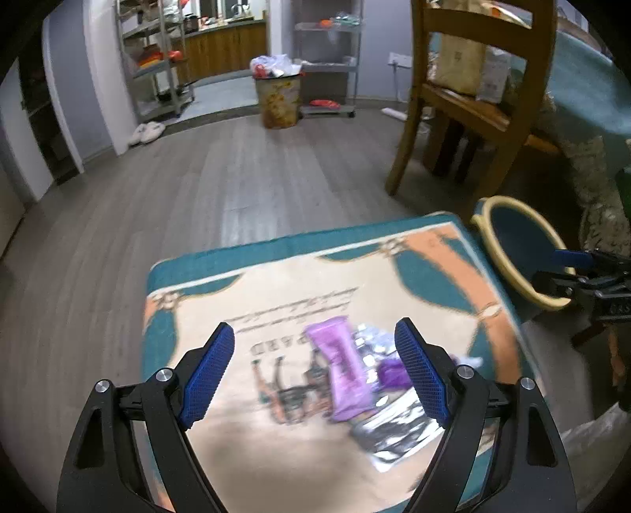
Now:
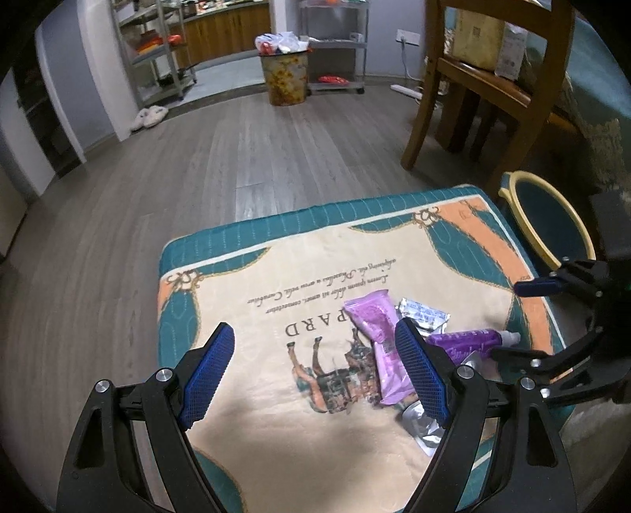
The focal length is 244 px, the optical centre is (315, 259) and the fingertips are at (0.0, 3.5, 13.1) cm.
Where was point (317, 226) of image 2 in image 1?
[286, 255]
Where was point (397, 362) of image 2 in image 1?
[350, 382]
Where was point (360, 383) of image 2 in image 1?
[316, 400]
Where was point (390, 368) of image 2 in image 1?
[344, 388]
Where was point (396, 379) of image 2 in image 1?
[348, 398]
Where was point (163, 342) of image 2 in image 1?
[147, 355]
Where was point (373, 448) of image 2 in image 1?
[329, 459]
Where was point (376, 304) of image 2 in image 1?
[334, 328]
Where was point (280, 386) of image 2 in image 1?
[244, 398]
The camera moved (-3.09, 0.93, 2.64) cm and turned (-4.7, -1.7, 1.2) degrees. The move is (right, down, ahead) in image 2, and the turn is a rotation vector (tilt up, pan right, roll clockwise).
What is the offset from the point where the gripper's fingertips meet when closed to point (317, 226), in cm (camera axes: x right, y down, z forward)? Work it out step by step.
In image 1: (286, 255)
Lens distortion: small
Corrected for the turn = (286, 255) rotated by (4.7, 1.7, -1.2) degrees = (293, 235)
Shift in x = 293 - 317 = -24 px
Pixels from centre = 293 - 315 = -22 px
Depth = (focal length * move right - pixels from centre * move ahead) / shift = (244 * (-3.09) - (-22) * 2.64) / (-24) = (-753.96 - (-58.08)) / (-24) = -695.88 / (-24) = 29.0 cm
Right of the camera = (x - centre x) * depth / focal length = (317 - 315) * 29.0 / 244 = 0.2 cm
Down from the camera = (y - centre y) * depth / focal length = (226 - 259) * 29.0 / 244 = -3.9 cm
From the fingertips = (right, down, depth) - fingertips = (0.2, -3.9, 29.0) - (0.0, 3.5, 13.1) = (0.2, -7.4, 15.9) cm
Would closing now pinch that exact spot? no
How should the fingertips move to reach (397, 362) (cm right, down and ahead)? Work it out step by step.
In image 1: (350, 382)
Lens distortion: too large to triangulate
Depth by eye ≈ 19.7 cm
Right of the camera ≈ 7.4 cm
Down from the camera ≈ 9.2 cm
From the fingertips = (right, down, depth) - fingertips = (7.4, 9.2, 19.7) - (0.0, 3.5, 13.1) = (7.4, 5.7, 6.6) cm
Would closing now pinch that exact spot? no
